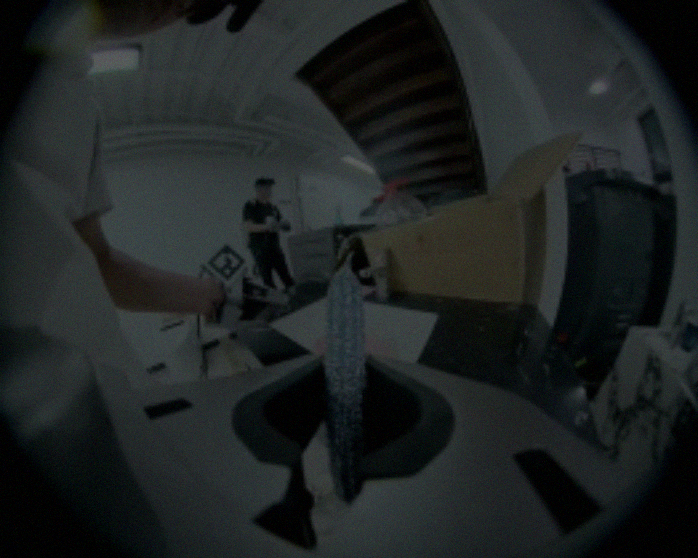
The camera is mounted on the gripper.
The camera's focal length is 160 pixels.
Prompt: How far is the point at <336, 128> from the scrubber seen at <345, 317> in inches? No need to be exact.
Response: About 119 inches, straight-line.

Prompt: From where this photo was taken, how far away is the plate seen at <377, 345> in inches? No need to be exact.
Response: I'd say 13 inches.

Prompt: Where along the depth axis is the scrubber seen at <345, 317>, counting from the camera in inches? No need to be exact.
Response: 4 inches from the camera.

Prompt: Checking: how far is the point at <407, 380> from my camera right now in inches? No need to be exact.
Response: 3 inches from the camera.

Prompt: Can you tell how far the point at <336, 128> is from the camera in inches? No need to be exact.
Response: The point at <336, 128> sits about 81 inches away.

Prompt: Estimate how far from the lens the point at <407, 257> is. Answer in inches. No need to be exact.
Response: Its depth is about 22 inches.

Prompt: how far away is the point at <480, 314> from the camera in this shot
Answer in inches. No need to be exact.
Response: It's about 14 inches away.

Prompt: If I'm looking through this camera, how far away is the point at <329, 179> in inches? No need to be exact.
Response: 120 inches or so.

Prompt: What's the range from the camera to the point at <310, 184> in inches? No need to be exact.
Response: Roughly 108 inches.

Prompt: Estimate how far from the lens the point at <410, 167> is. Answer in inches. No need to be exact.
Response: It's about 75 inches away.

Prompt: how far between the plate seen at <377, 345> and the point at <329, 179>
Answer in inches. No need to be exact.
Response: They're about 136 inches apart.

